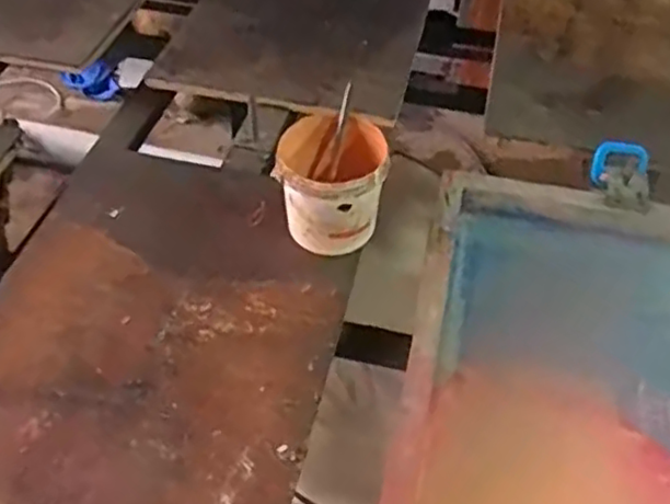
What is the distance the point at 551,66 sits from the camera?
45.89 inches

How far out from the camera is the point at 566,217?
90.2 cm

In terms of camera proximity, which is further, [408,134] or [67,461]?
[408,134]

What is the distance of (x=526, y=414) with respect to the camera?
761 millimetres

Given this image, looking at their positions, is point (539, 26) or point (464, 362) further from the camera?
point (539, 26)

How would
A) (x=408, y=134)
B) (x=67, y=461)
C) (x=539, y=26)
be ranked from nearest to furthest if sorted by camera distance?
1. (x=67, y=461)
2. (x=539, y=26)
3. (x=408, y=134)

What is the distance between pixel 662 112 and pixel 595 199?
359 mm

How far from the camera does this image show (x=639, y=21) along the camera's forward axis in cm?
128.6

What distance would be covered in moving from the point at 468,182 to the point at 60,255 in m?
0.520

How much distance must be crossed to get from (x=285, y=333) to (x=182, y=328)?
0.116 metres

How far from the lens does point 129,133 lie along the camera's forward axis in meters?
1.160

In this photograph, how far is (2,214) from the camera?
84.24 inches

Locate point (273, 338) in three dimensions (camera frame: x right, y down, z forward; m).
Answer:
(-0.069, 0.096, 0.781)

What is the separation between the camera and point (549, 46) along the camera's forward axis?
1.174 meters

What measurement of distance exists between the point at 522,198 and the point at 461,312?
187 millimetres

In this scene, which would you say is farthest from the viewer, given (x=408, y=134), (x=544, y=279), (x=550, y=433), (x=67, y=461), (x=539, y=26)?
(x=408, y=134)

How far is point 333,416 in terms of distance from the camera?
1112 mm

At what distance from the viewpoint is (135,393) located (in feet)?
2.374

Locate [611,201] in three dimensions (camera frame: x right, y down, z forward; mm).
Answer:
(356, -66, 902)

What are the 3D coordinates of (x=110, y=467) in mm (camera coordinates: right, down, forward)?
(-216, 207, 674)

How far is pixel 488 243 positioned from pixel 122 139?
0.639 meters

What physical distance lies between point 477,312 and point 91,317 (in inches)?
17.67
